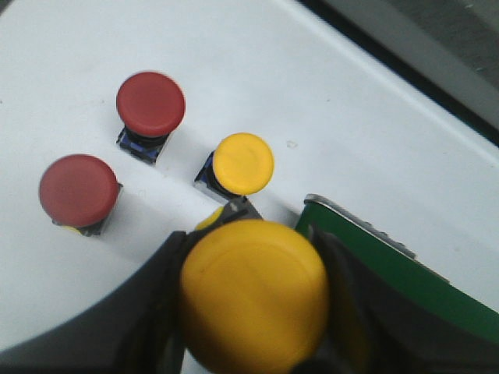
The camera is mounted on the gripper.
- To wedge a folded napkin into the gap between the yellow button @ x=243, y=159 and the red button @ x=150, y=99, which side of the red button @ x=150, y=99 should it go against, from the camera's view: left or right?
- Right.
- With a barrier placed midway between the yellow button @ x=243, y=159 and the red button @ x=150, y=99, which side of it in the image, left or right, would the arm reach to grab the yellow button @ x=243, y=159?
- Right.
